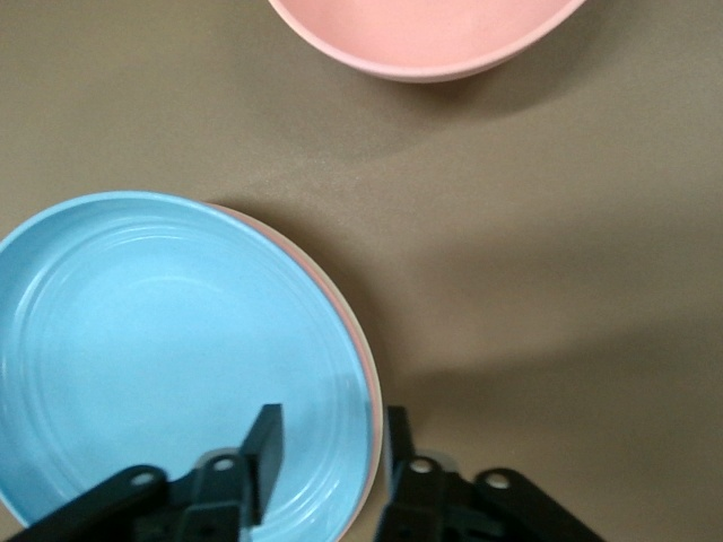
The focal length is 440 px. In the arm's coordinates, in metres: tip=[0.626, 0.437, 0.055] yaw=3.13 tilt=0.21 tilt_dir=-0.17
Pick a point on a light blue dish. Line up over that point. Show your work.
Light blue dish: at (156, 318)
Where the gripper would land: (355, 398)
Error right in the picture ≈ -0.106 m
Error up in the picture ≈ 0.032 m
Picture right, in the arm's axes = (cos(yaw), sin(yaw)) = (cos(3.13), sin(3.13)) = (-1.000, 0.012)
Picture up, in the arm's axes = (-sin(yaw), cos(yaw)) = (-0.012, -1.000)
Move = error right × picture right + error up × picture up = -0.106 × (-1.000, 0.012) + 0.032 × (-0.012, -1.000) = (0.106, -0.033) m
Target = tip + move = (0.626, 0.437) + (0.106, -0.033) = (0.732, 0.404) m
Length of the move = √(0.106² + (-0.033)²) = 0.111 m
Lined up before moving (within 0.02 m)? 0.111 ≥ 0.02, so no
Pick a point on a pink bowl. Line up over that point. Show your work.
Pink bowl: at (400, 40)
Where the gripper would land: (355, 398)
Error right in the picture ≈ 0.020 m
Error up in the picture ≈ 0.155 m
Picture right, in the arm's axes = (cos(yaw), sin(yaw)) = (cos(3.13), sin(3.13)) = (-1.000, 0.012)
Picture up, in the arm's axes = (-sin(yaw), cos(yaw)) = (-0.012, -1.000)
Move = error right × picture right + error up × picture up = 0.020 × (-1.000, 0.012) + 0.155 × (-0.012, -1.000) = (-0.022, -0.155) m
Target = tip + move = (0.626, 0.437) + (-0.022, -0.155) = (0.604, 0.282) m
Length of the move = √((-0.022)² + (-0.155)²) = 0.157 m
Lined up before moving (within 0.02 m)? 0.157 ≥ 0.02, so no
